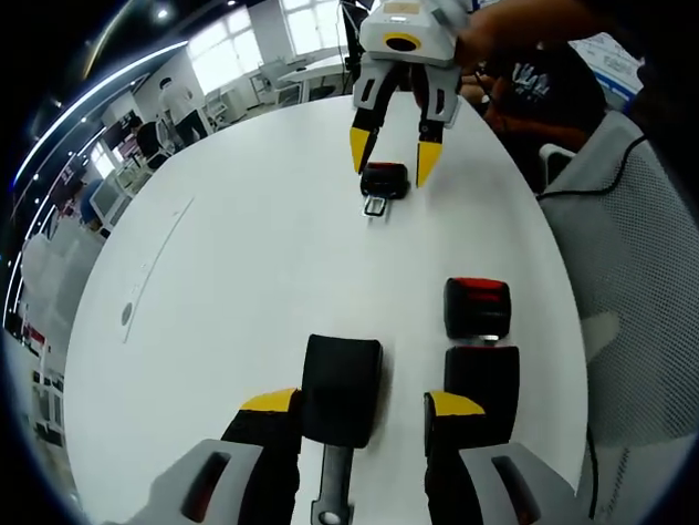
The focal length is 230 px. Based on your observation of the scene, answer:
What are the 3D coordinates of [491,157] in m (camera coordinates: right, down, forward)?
(0.209, -0.161, 0.280)

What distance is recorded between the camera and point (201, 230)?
29.5 centimetres

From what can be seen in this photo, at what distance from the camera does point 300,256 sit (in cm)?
22.9

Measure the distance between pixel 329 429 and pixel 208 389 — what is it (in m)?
0.128

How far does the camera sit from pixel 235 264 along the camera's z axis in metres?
0.242

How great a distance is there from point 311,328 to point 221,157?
1.565 feet

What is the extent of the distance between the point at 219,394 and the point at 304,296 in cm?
12.3

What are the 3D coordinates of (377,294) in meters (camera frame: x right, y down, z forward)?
(0.023, 0.026, 0.192)

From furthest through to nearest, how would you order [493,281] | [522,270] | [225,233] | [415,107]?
[415,107] > [225,233] > [522,270] > [493,281]

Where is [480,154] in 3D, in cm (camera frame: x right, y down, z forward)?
(19.4, -16.7, 28.7)

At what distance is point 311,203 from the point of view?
0.895ft

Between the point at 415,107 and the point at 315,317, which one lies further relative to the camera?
the point at 415,107

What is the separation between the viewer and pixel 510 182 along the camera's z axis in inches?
9.65

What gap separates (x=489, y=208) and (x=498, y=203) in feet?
0.062

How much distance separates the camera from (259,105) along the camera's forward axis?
333.6 centimetres

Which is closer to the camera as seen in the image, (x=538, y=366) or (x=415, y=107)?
(x=538, y=366)

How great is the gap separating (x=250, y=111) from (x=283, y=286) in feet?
14.530

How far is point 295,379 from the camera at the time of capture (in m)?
0.162

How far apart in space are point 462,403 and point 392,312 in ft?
0.346

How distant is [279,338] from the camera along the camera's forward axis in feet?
0.605

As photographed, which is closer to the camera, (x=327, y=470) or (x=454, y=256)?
(x=327, y=470)

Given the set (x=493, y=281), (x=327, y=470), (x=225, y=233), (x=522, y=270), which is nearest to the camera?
(x=327, y=470)

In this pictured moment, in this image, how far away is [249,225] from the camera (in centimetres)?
27.4
